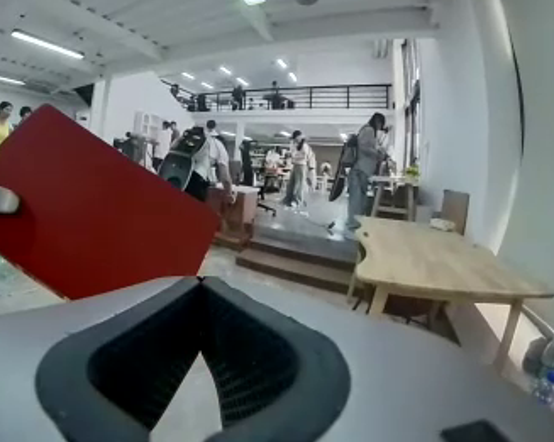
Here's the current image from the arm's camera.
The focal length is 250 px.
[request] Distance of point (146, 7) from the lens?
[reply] Its depth is about 206.0 cm.
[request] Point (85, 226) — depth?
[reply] 23.7 cm, roughly.
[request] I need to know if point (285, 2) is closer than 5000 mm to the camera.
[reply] yes
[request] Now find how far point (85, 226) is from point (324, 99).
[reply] Around 551.2 cm.
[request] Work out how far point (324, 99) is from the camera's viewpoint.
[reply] Looks like 500.6 cm.
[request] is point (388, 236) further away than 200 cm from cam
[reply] no
